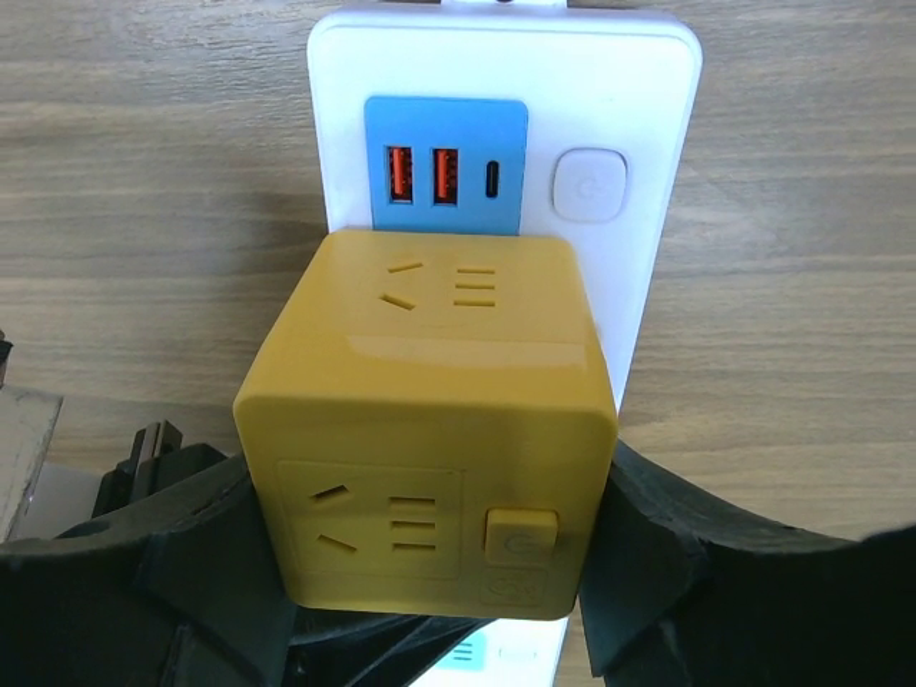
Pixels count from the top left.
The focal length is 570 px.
From the image, the width of the yellow plug is estimated at 0.059 m.
